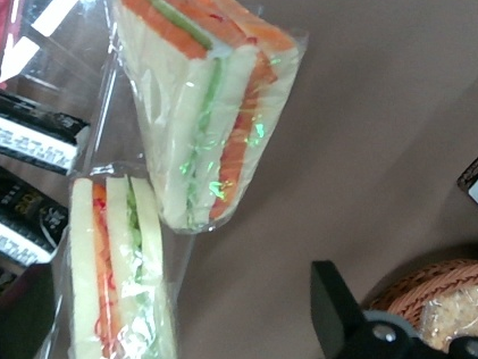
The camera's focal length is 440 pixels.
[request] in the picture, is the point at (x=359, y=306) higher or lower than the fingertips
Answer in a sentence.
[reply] In the picture, the point at (x=359, y=306) appears lower than the fingertips.
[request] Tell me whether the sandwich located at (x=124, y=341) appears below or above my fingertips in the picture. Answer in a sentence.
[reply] In the picture, the sandwich located at (x=124, y=341) is below the fingertips.
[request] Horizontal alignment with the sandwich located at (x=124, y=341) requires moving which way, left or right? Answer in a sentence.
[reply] The lateral correction needed for the sandwich located at (x=124, y=341) is to the left.
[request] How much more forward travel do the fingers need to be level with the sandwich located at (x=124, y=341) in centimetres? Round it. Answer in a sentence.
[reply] The gripper's remaining advance to be level with the sandwich located at (x=124, y=341) is 5 centimeters.
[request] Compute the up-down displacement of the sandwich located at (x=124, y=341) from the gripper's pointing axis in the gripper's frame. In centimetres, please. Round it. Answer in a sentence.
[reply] In the wrist view, the vertical jog that puts the tool tip in line with the sandwich located at (x=124, y=341) is 7 centimeters down.
